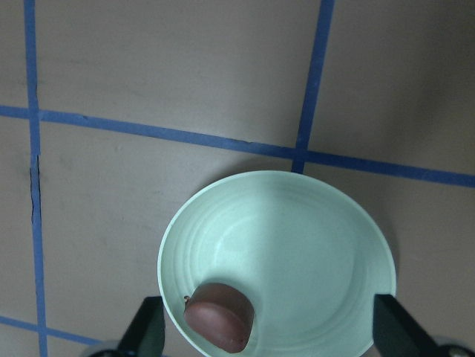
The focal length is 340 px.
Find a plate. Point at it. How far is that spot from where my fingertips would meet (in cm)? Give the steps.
Where the fingertips would meet: at (266, 303), depth ≈ 16.0 cm
Plate: at (279, 236), depth ≈ 30.1 cm
Forward = object depth − fingertip depth = 30.1 − 16.0 = 14.1 cm
Right of the fingertips ≈ 2.2 cm
Down from the fingertips ≈ -0.7 cm
Straight-line distance = √(forward² + right² + down²) = √(14.1² + 2.2² + (-0.7)²) = 14.3 cm
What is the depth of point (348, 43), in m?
0.256
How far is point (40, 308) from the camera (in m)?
0.368
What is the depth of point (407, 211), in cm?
28.1
